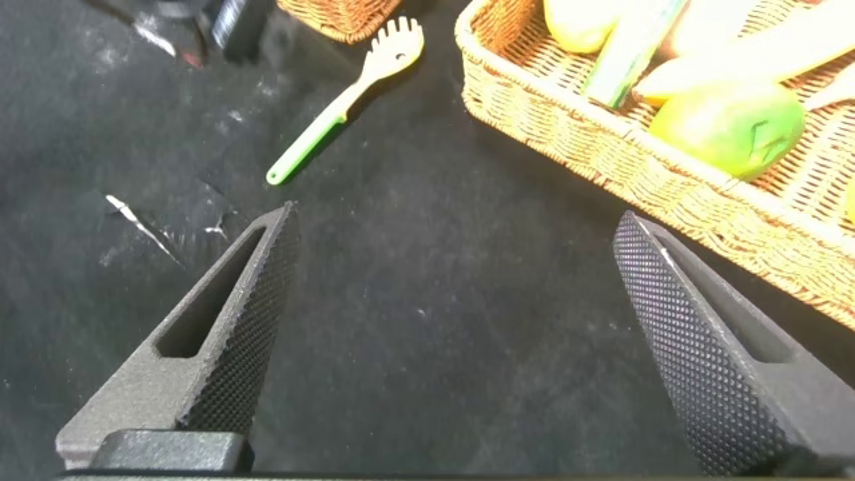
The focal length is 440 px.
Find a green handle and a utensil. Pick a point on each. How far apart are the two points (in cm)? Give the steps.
Green handle: at (334, 115), depth ~ 34.5 cm
Utensil: at (398, 42), depth ~ 36.6 cm
Gap across the image ~ 8.5 cm
Depth gap = 36.6 - 34.5 = 2.1 cm
Distance = sqrt(gap across the image**2 + depth gap**2) = sqrt(8.5**2 + 2.1**2) = 8.8 cm
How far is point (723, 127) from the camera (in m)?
0.236
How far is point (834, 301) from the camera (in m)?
0.244
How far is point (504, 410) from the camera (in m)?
0.261
